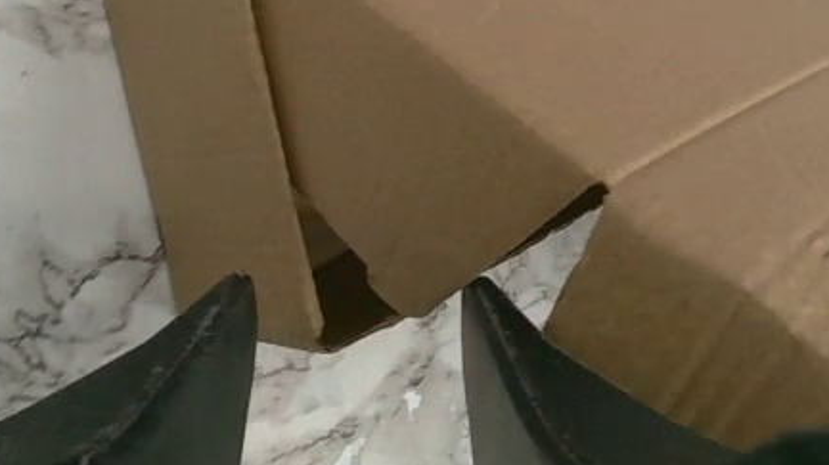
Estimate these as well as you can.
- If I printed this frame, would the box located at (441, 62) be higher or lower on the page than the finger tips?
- Higher
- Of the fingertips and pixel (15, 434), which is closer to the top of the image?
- The fingertips
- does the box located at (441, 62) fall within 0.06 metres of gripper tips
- Yep
